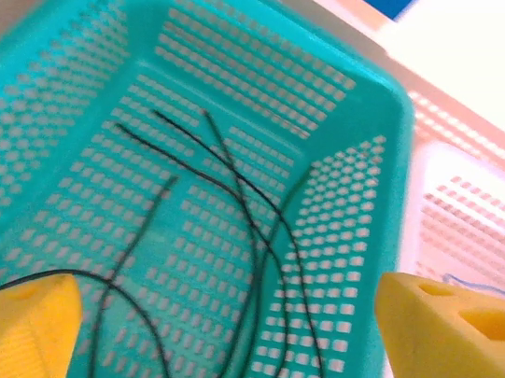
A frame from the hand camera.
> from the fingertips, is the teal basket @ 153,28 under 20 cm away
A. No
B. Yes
A. No
